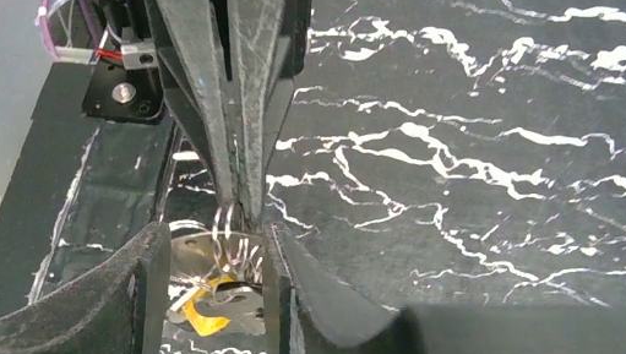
(1) So which is further, the point at column 170, row 213 or the point at column 560, row 37?
Solution: The point at column 560, row 37, I'd say.
(2) Work out how far the point at column 613, row 101 is from the camera's viewpoint.
Solution: Close to 46.1 centimetres.
(3) What is the depth value of the point at column 250, row 283?
Solution: It's 17.1 centimetres away.
